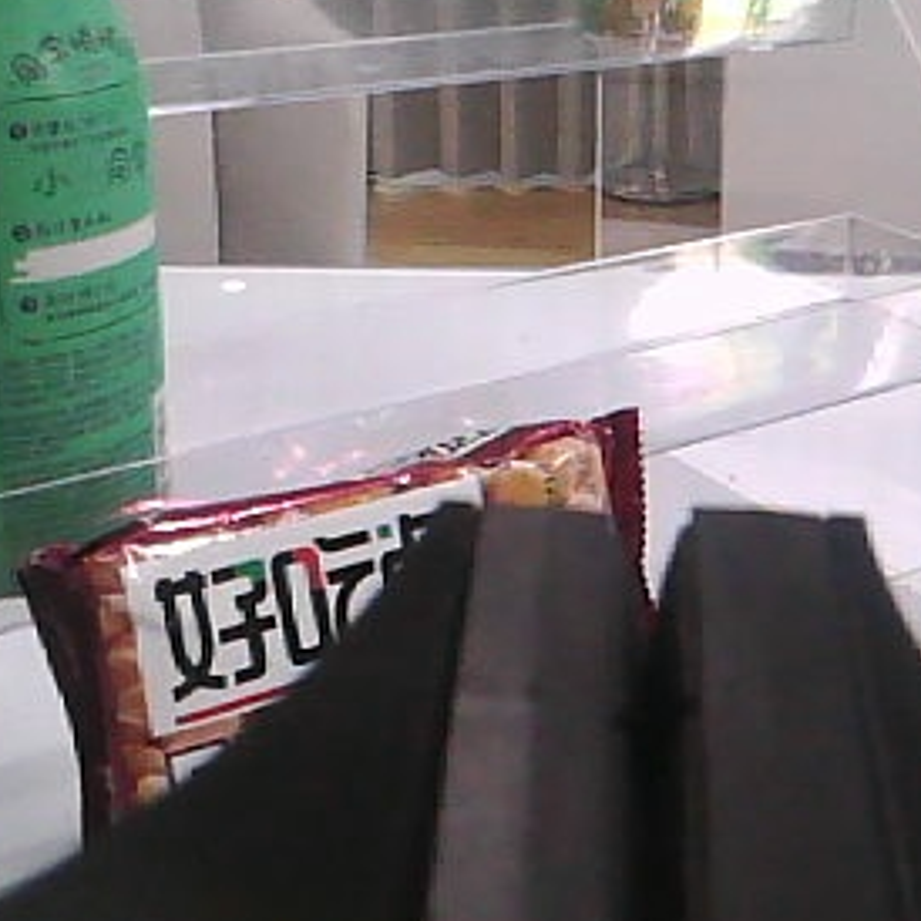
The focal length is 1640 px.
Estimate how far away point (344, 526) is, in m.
0.353
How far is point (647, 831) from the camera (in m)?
0.081
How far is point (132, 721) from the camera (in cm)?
32.7
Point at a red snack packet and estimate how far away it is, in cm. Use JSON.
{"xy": [183, 620], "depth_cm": 33.3}
